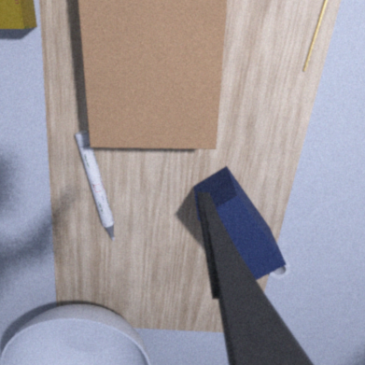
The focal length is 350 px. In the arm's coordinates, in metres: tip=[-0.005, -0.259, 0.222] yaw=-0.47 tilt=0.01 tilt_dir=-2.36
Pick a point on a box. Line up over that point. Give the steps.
Box: pixel (152, 55)
Going straight down, the gripper lands at: (142, 75)
Error right in the image ≈ 0.008 m
Error up in the image ≈ 0.017 m
Image right, in the arm's axes = (cos(yaw), sin(yaw)) = (cos(-0.47), sin(-0.47)) = (0.892, -0.453)
Image up, in the arm's axes = (-sin(yaw), cos(yaw)) = (0.453, 0.892)
Move = error right × image right + error up × image up = 0.008 × (0.892, -0.453) + 0.017 × (0.453, 0.892) = (0.015, 0.012) m
Target = tip + move = (-0.005, -0.259) + (0.015, 0.012) = (0.010, -0.247) m
Length of the move = √(0.015² + 0.012²) = 0.019 m
Lined up before the move (within 0.02 m)? 0.019 < 0.02, so yes
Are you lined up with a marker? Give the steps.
Marker: pixel (95, 181)
Going straight down, the gripper lands at: (142, 75)
Error right in the image ≈ -0.064 m
Error up in the image ≈ -0.123 m
Image right, in the arm's axes = (cos(yaw), sin(yaw)) = (cos(-0.47), sin(-0.47)) = (0.892, -0.453)
Image up, in the arm's axes = (-sin(yaw), cos(yaw)) = (0.453, 0.892)
Move = error right × image right + error up × image up = -0.064 × (0.892, -0.453) + (-0.123) × (0.453, 0.892) = (-0.113, -0.081) m
Target = tip + move = (-0.005, -0.259) + (-0.113, -0.081) = (-0.118, -0.340) m
Length of the move = √((-0.113)² + (-0.081)²) = 0.139 m
Lined up (within 0.02 m)? 0.139 ≥ 0.02, so no
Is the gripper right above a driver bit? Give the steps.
Driver bit: pixel (316, 28)
Going straight down, the gripper lands at: (142, 75)
Error right in the image ≈ 0.166 m
Error up in the image ≈ 0.031 m
Image right, in the arm's axes = (cos(yaw), sin(yaw)) = (cos(-0.47), sin(-0.47)) = (0.892, -0.453)
Image up, in the arm's axes = (-sin(yaw), cos(yaw)) = (0.453, 0.892)
Move = error right × image right + error up × image up = 0.166 × (0.892, -0.453) + 0.031 × (0.453, 0.892) = (0.162, -0.048) m
Target = tip + move = (-0.005, -0.259) + (0.162, -0.048) = (0.157, -0.307) m
Length of the move = √(0.162² + (-0.048)²) = 0.169 m
Lined up (within 0.02 m)? 0.169 ≥ 0.02, so no
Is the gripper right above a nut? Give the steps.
Nut: pixel (282, 271)
Going straight down, the gripper lands at: (142, 75)
Error right in the image ≈ 0.160 m
Error up in the image ≈ -0.264 m
Image right, in the arm's axes = (cos(yaw), sin(yaw)) = (cos(-0.47), sin(-0.47)) = (0.892, -0.453)
Image up, in the arm's axes = (-sin(yaw), cos(yaw)) = (0.453, 0.892)
Move = error right × image right + error up × image up = 0.160 × (0.892, -0.453) + (-0.264) × (0.453, 0.892) = (0.023, -0.308) m
Target = tip + move = (-0.005, -0.259) + (0.023, -0.308) = (0.018, -0.567) m
Length of the move = √(0.023² + (-0.308)²) = 0.309 m
Lined up (within 0.02 m)? 0.309 ≥ 0.02, so no
